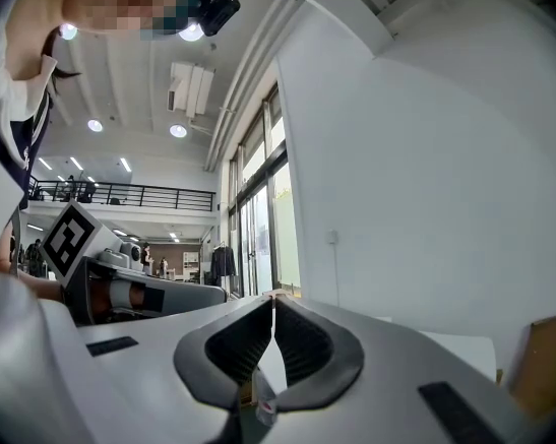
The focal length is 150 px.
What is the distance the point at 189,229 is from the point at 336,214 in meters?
5.69

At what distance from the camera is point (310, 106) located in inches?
50.47

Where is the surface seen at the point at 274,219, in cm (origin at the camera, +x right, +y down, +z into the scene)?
(-4.7, -3.1, 235.3)

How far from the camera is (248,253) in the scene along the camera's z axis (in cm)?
307.0

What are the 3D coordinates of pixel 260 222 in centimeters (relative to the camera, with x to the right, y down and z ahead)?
(-31.4, 0.1, 276.4)

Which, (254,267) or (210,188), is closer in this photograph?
(254,267)

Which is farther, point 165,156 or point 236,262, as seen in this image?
point 165,156

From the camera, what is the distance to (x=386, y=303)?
0.68 metres

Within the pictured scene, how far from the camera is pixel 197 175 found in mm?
5218

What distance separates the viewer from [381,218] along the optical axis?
0.77 metres

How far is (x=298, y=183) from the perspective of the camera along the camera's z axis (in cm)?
141.0

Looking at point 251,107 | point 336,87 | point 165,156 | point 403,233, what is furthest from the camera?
point 165,156

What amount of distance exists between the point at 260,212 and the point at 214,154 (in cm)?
364.8

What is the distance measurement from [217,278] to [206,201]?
3031 mm

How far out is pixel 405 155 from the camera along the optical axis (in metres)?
0.64

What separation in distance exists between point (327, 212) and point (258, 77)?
3386 millimetres

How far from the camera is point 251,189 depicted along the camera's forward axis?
10.314 ft

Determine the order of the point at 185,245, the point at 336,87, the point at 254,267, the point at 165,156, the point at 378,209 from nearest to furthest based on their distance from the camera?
1. the point at 378,209
2. the point at 336,87
3. the point at 254,267
4. the point at 165,156
5. the point at 185,245

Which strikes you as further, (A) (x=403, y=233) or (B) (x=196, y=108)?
(B) (x=196, y=108)

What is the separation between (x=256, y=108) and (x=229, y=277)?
4525 millimetres

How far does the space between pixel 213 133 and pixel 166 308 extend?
17.271ft

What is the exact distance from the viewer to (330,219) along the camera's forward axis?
1.08m

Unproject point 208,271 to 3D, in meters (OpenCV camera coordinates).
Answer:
(-1.944, 1.420, 3.989)
